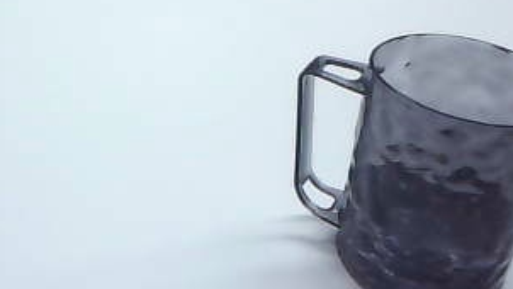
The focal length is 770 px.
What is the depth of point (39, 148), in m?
0.411
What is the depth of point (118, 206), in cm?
37.4
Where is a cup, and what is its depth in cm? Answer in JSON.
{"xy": [454, 238], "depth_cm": 30.4}
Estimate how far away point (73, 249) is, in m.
0.345
